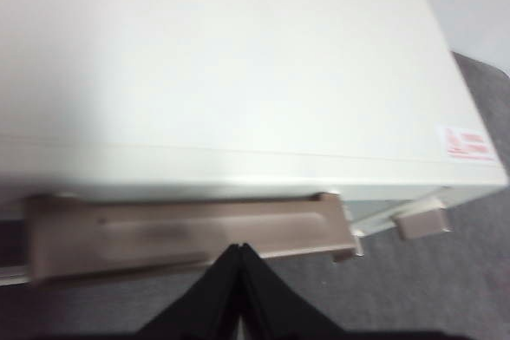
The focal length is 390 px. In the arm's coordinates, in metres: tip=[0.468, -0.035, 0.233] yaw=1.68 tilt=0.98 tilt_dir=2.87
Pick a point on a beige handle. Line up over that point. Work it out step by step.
Beige handle: pixel (190, 238)
Spot straight below the gripper: (227, 279)
Error right in the picture ≈ -0.011 m
Error up in the picture ≈ 0.015 m
Picture right, in the arm's axes = (cos(yaw), sin(yaw)) = (cos(1.68), sin(1.68)) = (-0.109, 0.994)
Picture up, in the arm's axes = (-sin(yaw), cos(yaw)) = (-0.994, -0.109)
Move = error right * picture right + error up * picture up = -0.011 * (-0.109, 0.994) + 0.015 * (-0.994, -0.109) = (-0.014, -0.013) m
New position = tip + move = (0.468, -0.035) + (-0.014, -0.013) = (0.454, -0.048) m
Length of the move = sqrt((-0.014)^2 + (-0.013)^2) = 0.019 m
Lined up before moving (within 0.02 m)? 0.019 < 0.02, so yes
